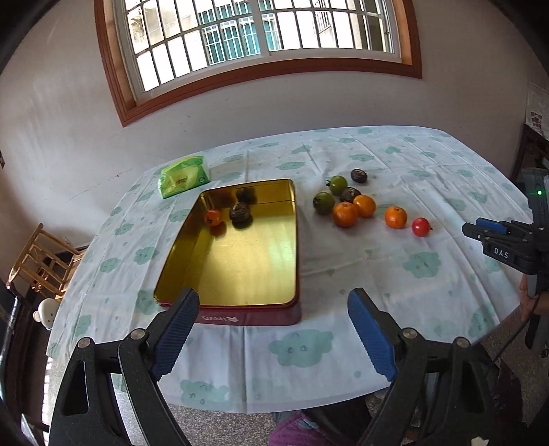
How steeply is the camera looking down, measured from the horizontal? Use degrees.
40°
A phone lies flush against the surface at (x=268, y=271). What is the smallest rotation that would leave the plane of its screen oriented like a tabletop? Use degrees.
1°
